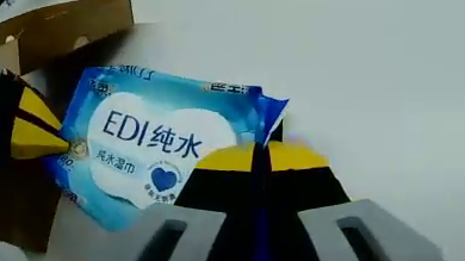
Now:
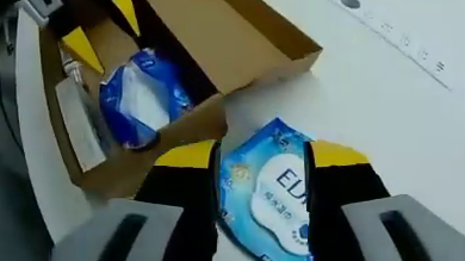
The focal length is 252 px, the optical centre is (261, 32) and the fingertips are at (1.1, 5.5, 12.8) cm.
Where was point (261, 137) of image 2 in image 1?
[81, 97]
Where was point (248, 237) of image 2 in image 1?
[109, 216]
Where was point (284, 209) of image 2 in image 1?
[122, 161]
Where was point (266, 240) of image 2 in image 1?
[125, 211]
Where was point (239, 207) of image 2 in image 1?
[86, 185]
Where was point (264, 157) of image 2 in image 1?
[89, 116]
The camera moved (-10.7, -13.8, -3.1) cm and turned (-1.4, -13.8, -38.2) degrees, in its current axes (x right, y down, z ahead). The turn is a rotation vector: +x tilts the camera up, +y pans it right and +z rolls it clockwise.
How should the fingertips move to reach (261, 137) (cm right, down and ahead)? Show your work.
Match in image 1: (81, 97)
Lens distortion: too large to triangulate
Depth by eye ~ 23.0 cm
Right of the camera ~ 0.0 cm
Down from the camera ~ 10.2 cm
From the fingertips = (right, down, depth) - fingertips = (0.0, 10.2, 23.0) - (1.1, 5.5, 12.8) = (-1.1, 4.7, 10.2) cm
Between the fingers? no
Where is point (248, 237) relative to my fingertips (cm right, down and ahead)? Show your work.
Match in image 1: (109, 216)
Lens distortion: too large to triangulate
Depth by eye ~ 16.3 cm
Right of the camera ~ -1.1 cm
Down from the camera ~ 17.7 cm
From the fingertips = (right, down, depth) - fingertips = (-1.1, 17.7, 16.3) - (1.1, 5.5, 12.8) = (-2.2, 12.2, 3.5) cm
Between the fingers? no
